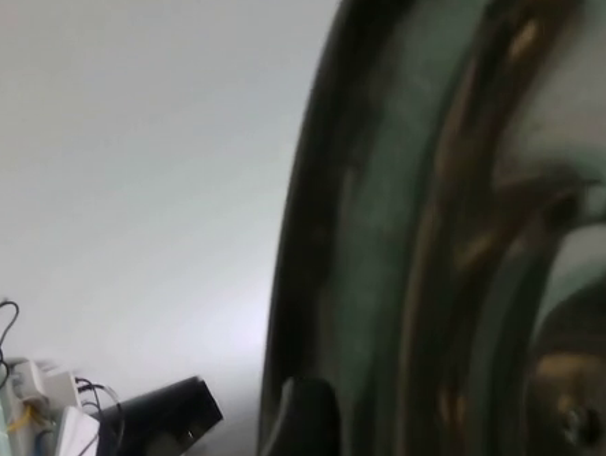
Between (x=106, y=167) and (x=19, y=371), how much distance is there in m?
0.463

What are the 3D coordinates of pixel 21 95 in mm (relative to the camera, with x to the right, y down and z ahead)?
(-236, -112, 684)

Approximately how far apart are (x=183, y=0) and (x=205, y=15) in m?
0.026

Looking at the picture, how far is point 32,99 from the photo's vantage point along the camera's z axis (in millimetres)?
693

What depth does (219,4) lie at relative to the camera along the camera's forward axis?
2.183ft

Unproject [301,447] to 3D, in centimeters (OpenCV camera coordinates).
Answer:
(0.0, 2.4, 9.0)

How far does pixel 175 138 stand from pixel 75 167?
101mm

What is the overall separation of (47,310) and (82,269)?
0.104 metres

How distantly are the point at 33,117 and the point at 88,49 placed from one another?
0.092 meters

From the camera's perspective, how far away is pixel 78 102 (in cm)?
71.4

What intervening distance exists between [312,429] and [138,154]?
0.736 metres

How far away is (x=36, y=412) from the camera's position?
1152mm

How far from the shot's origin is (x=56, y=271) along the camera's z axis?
96.0 cm

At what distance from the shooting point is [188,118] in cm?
78.1

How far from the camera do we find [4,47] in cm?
63.2

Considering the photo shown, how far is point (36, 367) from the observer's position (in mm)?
1152

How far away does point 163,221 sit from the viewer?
3.053ft

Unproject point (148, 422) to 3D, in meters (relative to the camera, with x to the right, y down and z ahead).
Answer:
(-0.272, 0.343, 1.441)
